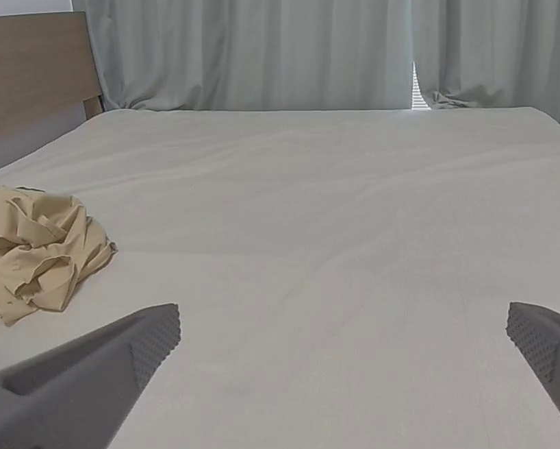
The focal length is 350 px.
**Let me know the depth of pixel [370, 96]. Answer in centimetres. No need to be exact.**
Around 135 cm.

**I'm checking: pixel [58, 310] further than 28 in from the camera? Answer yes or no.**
No.

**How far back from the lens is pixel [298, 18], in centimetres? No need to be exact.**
That's 123 cm.

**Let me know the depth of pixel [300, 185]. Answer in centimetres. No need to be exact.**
82 cm or so.

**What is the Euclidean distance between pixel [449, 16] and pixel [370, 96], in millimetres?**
About 460 mm, straight-line.

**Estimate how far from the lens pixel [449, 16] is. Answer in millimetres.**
Close to 1103 mm.

